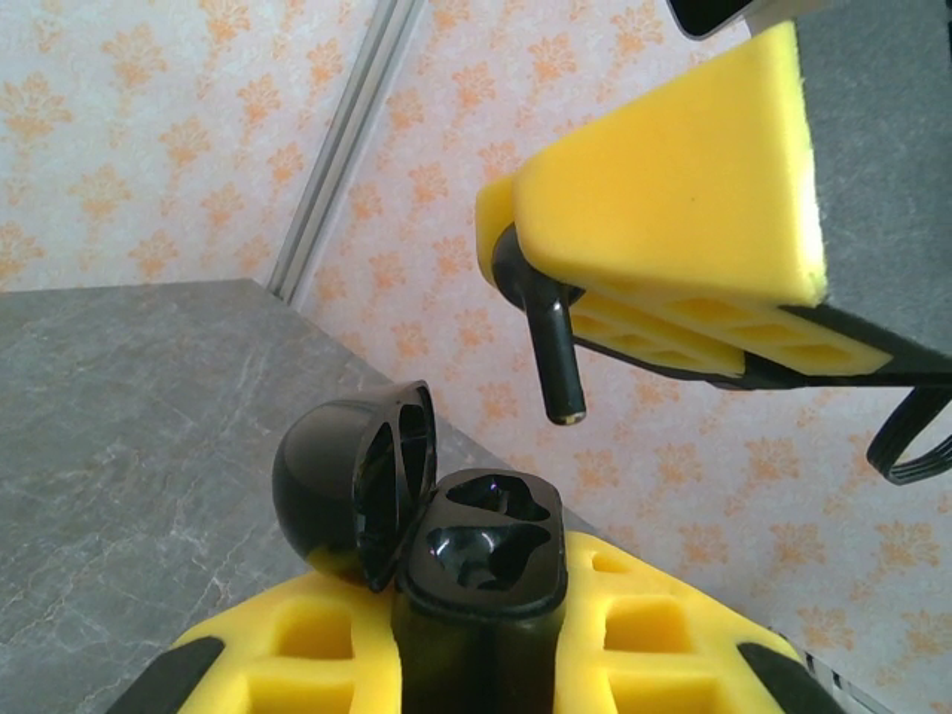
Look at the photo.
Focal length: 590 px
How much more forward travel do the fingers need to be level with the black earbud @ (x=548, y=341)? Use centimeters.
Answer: 0.9 centimeters
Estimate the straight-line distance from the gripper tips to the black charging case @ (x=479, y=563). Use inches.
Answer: 0.6 inches
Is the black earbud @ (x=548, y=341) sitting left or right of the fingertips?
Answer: Right
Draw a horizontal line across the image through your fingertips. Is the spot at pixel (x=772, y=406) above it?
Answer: Yes
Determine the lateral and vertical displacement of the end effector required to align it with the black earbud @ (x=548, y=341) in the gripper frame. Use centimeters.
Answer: Right by 1.0 centimeters / up by 3.7 centimeters
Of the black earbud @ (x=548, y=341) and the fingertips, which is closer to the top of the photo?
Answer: The black earbud @ (x=548, y=341)
